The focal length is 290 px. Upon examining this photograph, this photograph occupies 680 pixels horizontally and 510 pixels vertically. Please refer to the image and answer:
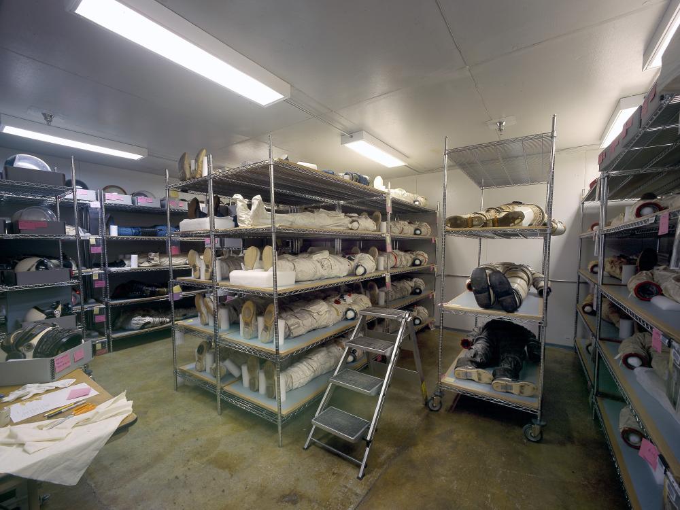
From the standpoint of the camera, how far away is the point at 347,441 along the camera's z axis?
2287 mm

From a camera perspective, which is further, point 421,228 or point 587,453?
point 421,228

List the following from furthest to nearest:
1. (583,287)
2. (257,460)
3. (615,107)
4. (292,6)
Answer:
(583,287)
(615,107)
(257,460)
(292,6)

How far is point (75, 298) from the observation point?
4105 millimetres

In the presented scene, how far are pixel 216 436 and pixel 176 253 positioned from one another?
2.57 m

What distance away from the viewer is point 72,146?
3.74 m

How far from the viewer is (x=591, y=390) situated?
2.75 metres

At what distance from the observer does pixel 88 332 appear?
4.28 meters

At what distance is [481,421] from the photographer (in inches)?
100

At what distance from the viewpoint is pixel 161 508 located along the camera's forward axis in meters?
1.71

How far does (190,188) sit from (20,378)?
1.92 m

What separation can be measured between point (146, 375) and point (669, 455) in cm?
439

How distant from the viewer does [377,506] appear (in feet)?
5.60

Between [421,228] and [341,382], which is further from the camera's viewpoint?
[421,228]

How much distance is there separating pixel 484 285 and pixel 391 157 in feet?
8.29

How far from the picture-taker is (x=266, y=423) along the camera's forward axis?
254cm

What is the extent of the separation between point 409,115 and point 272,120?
1431mm

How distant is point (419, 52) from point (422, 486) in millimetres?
2893

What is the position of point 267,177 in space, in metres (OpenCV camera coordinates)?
(-0.67, -0.71, 2.66)

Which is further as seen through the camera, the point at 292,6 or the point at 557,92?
the point at 557,92

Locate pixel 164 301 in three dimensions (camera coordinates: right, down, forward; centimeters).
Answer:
(-315, 84, 517)

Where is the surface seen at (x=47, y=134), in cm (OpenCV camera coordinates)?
(-329, -136, 324)

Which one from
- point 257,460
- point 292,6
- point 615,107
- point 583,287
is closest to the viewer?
point 292,6
